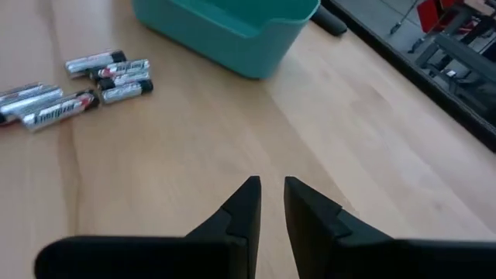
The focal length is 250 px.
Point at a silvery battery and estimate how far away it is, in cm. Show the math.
Pixel: (56, 111)
Endpoints: (56, 100), (63, 119)
Size in the image = √((63 − 56)² + (119 − 100)²) = 20 px
Physical size ≈ 1.4 cm
Depth = focal length × physical size / size in the image = 250 × 1.4 / 20 = 17.5 cm
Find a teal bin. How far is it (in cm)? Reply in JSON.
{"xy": [249, 27], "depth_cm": 36.4}
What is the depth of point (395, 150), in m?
0.288
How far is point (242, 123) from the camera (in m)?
0.238
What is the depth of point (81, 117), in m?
0.190
